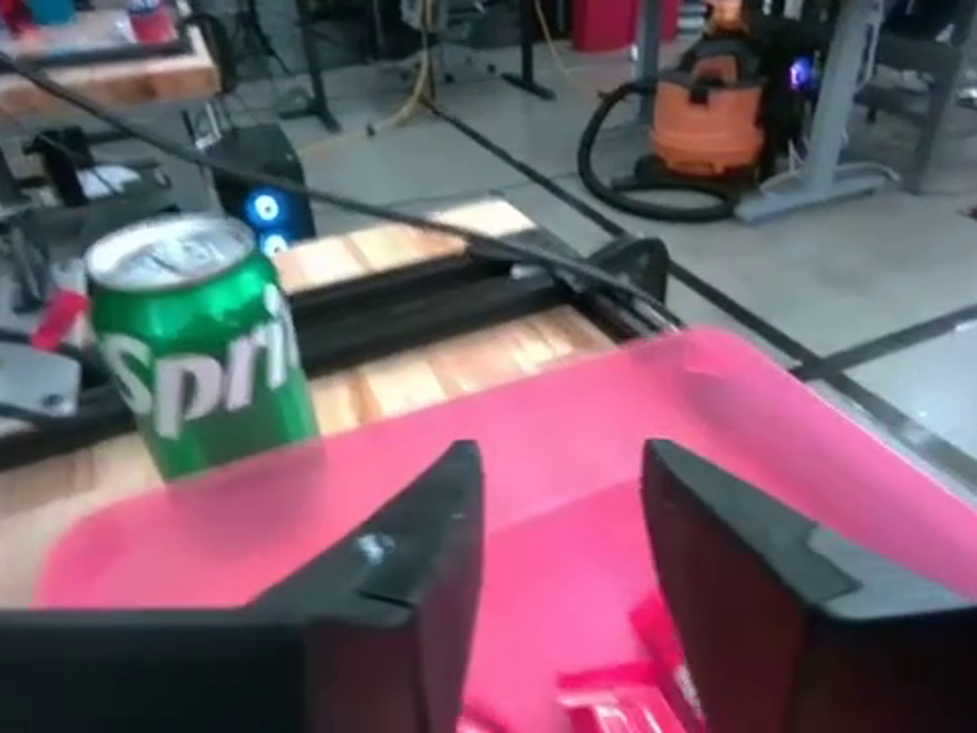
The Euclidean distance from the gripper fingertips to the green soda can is 0.161 meters.
